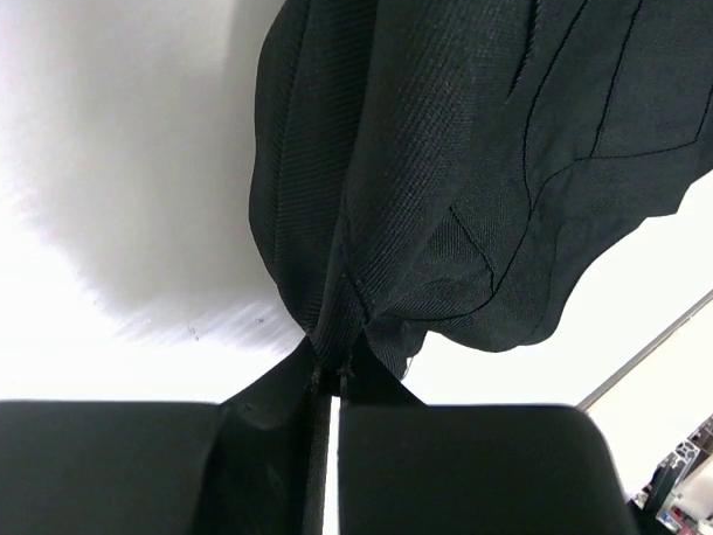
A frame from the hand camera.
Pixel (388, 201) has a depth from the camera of 95 millimeters.
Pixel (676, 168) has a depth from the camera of 229 millimeters.
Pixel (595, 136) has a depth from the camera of 192 millimeters.
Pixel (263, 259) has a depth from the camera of 129 millimeters.
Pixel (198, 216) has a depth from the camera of 124 millimeters.
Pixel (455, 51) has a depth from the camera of 81 millimeters.
